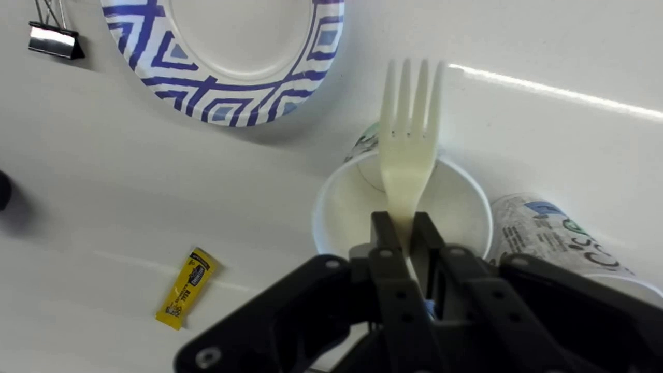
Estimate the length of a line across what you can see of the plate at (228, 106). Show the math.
Actual span ≈ 13.2 cm
Edge pixels: (128, 63), (332, 63)
Apparent span = 332 - 128 = 204 px
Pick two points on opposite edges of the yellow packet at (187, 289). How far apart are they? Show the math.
Actual span ≈ 2.8 cm
Edge pixels: (174, 281), (199, 296)
Apparent span = sqrt((199 - 174)^2 + (296 - 281)^2) = 29 px
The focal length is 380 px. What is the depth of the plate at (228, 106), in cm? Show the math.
Depth = focal length * actual span / apparent span = 380 * 13.2 / 204 = 24.6 cm
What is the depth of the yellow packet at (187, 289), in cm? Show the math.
Depth = focal length * actual span / apparent span = 380 * 2.8 / 29 = 36.7 cm
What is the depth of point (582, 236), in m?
0.222
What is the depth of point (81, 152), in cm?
32.4
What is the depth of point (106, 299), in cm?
40.0
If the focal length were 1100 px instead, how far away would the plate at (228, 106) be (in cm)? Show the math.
Depth = focal length * actual span / apparent span = 1100 * 13.2 / 204 = 71.2 cm
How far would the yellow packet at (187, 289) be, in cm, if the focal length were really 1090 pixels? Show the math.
Depth = focal length * actual span / apparent span = 1090 * 2.8 / 29 = 105.2 cm
